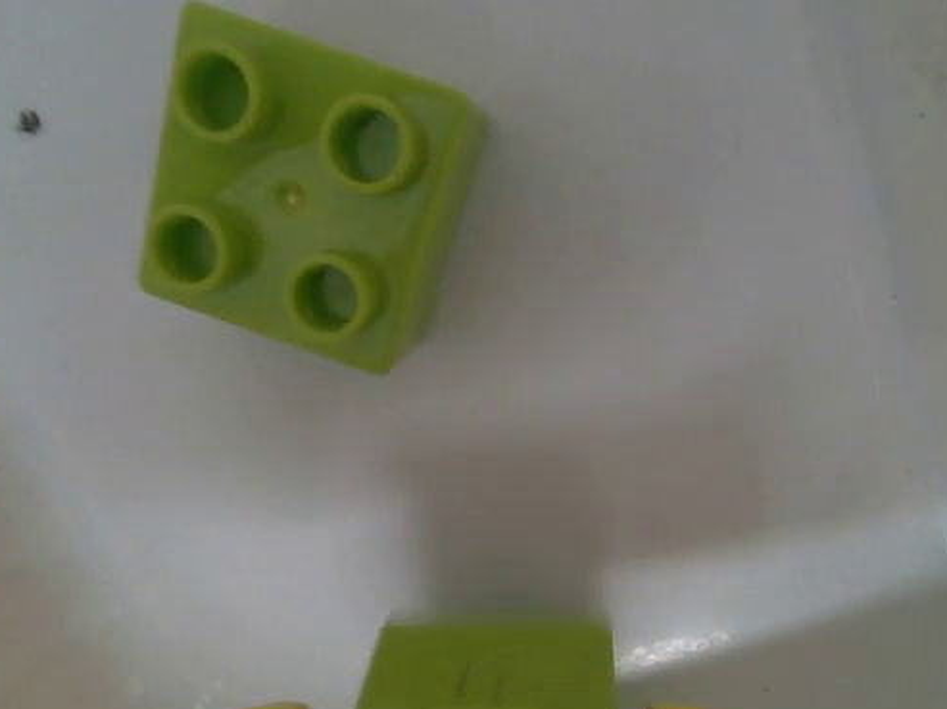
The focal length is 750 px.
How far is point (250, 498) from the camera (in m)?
0.117
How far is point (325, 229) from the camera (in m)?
0.082
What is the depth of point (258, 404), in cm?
11.2
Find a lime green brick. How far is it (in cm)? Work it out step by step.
Position in the image: (315, 171)
Edges: (253, 329), (343, 53)
Size in the image = sqrt((343 - 253)^2 + (329 - 53)^2) = 290 px
Real size ≈ 3.1 cm
Depth = focal length * real size / size in the image = 750 * 3.1 / 290 = 8.0 cm
